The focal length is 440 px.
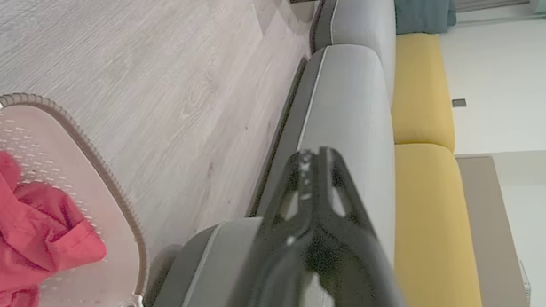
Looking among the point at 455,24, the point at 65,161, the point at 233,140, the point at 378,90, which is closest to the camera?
the point at 65,161

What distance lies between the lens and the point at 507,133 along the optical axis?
2.582 m

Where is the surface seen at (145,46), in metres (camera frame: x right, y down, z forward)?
(-0.239, -0.203, 0.825)

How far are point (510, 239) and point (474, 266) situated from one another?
0.531 metres

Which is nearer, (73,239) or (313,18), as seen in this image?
(73,239)

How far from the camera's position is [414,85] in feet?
8.243

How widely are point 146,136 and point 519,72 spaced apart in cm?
309.5

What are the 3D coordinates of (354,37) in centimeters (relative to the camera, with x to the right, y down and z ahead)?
(36.7, -52.9, 189.3)

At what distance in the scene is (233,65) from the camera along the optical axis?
1189 millimetres

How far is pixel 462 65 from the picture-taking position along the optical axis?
3.256m

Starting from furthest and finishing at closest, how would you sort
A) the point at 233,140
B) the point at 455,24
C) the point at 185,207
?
the point at 455,24 > the point at 233,140 > the point at 185,207

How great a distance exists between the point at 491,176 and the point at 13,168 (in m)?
2.435

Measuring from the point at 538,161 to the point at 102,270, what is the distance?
2.668 m

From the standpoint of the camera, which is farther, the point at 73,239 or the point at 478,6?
the point at 478,6

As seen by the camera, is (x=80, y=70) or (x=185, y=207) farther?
(x=185, y=207)

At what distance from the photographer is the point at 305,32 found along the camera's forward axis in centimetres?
195.5

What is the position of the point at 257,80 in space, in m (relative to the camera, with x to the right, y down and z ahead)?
(-0.050, -0.232, 1.350)

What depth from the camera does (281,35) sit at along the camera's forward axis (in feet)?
5.309

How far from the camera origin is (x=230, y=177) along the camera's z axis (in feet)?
3.774

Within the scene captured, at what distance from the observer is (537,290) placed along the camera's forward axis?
2.164 meters

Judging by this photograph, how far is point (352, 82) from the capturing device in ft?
5.208

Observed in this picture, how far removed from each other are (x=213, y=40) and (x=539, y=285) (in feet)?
7.024

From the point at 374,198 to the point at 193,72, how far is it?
0.592m
